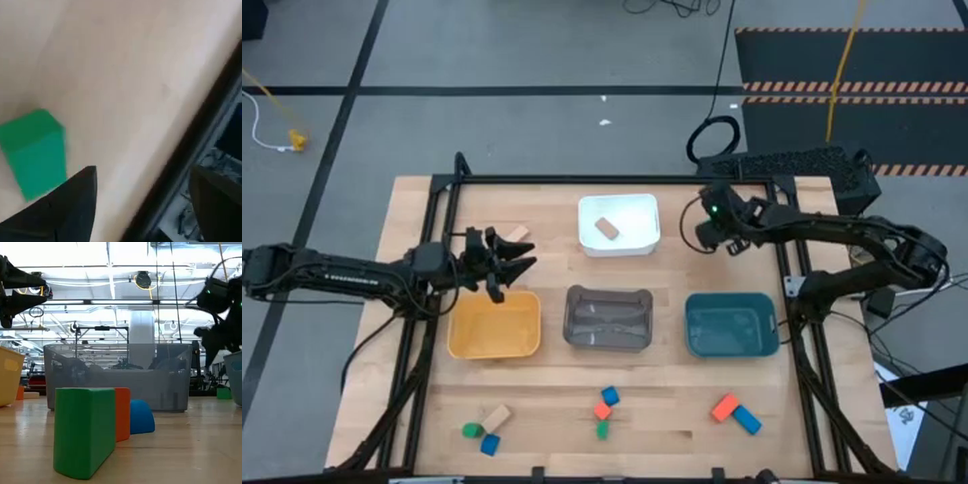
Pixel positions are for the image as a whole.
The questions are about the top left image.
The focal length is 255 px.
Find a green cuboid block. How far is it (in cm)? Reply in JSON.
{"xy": [32, 149], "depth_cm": 12.1}
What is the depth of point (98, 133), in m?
0.170
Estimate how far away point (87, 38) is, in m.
0.136
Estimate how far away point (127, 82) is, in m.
0.166
